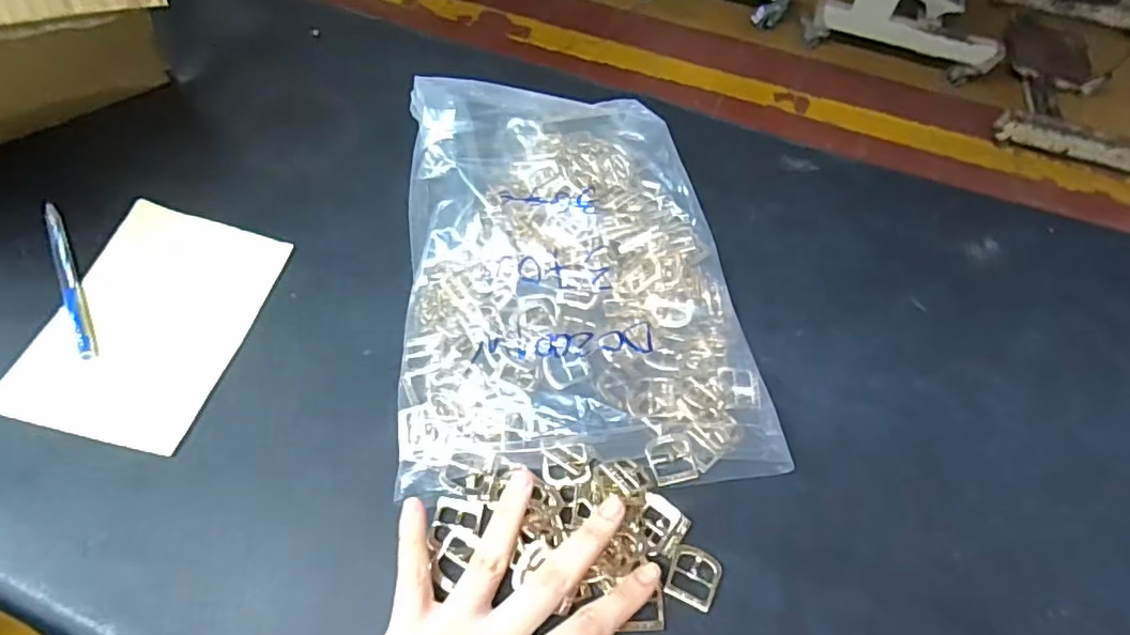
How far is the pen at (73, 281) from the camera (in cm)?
39.3
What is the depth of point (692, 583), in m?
0.311
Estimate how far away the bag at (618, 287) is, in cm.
38.7
